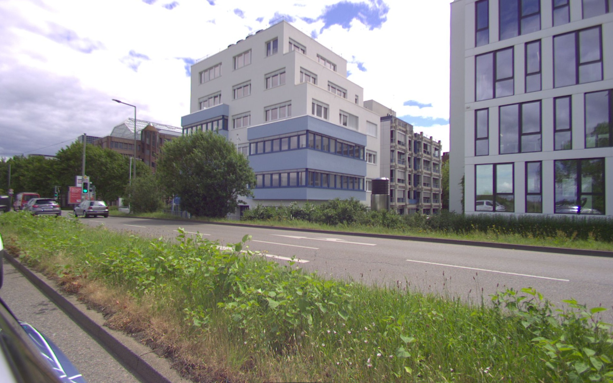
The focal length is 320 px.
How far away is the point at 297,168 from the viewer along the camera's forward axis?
31363 millimetres

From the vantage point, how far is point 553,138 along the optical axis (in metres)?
18.1

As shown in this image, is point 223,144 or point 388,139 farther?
point 388,139

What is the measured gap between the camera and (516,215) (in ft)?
61.9

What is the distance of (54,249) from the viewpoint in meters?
6.67

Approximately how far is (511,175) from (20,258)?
899 inches

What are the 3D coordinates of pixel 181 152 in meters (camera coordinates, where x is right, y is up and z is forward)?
(-8.00, 2.44, 21.23)

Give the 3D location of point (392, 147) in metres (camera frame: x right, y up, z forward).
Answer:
(16.57, 7.56, 58.23)

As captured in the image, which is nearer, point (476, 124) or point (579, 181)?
point (579, 181)

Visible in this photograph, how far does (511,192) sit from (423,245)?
1327 centimetres

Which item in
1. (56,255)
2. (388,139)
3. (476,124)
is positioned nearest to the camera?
(56,255)

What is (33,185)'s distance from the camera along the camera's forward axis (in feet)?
221

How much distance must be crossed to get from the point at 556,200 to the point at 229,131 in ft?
109

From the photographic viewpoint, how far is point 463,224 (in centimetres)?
1989

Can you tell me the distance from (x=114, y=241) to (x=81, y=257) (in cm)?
128

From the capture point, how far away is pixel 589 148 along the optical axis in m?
17.1

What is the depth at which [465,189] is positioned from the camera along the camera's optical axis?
21.7 meters

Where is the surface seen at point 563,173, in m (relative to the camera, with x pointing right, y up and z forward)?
(14.59, 0.92, 17.79)

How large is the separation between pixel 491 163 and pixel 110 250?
2114 cm

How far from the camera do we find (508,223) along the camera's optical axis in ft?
60.3

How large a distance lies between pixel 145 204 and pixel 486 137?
27011mm

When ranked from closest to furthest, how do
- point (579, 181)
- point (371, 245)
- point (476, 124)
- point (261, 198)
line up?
point (371, 245) → point (579, 181) → point (476, 124) → point (261, 198)
